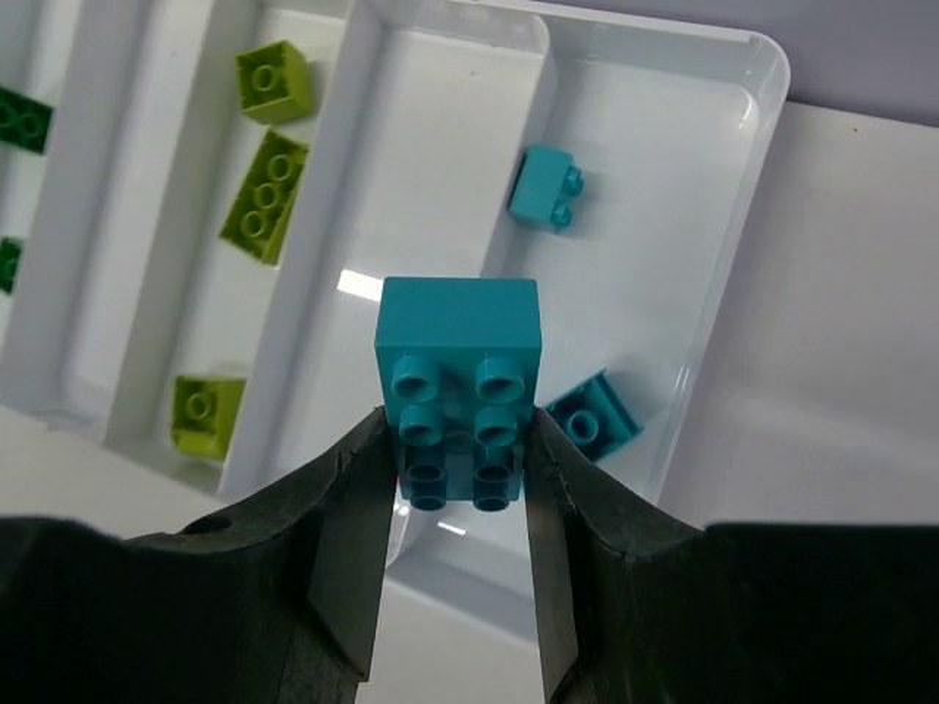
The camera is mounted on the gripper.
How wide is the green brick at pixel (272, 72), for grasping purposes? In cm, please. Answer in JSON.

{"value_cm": 3.6}

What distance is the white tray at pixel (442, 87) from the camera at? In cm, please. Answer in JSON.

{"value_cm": 29.5}

